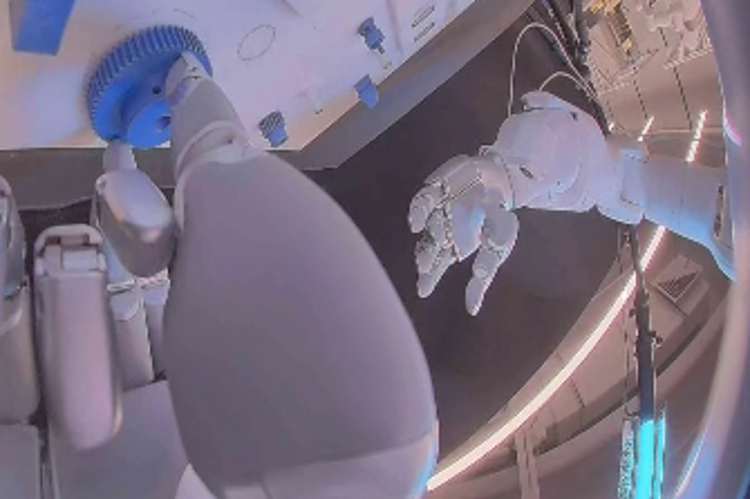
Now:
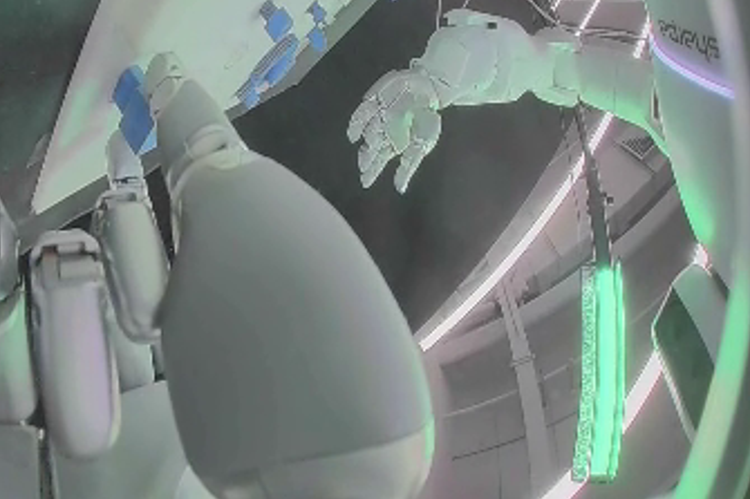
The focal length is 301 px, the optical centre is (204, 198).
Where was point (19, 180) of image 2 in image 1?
out of view
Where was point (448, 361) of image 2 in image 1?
out of view
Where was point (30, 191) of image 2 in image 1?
out of view
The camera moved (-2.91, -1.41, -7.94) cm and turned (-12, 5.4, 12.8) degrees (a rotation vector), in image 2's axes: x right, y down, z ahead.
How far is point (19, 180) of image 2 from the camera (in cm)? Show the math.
In image 1: out of view, so can't triangulate
Estimated depth ~ 13.2 cm
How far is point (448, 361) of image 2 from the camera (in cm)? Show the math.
In image 1: out of view, so can't triangulate
Estimated depth ~ 207.2 cm
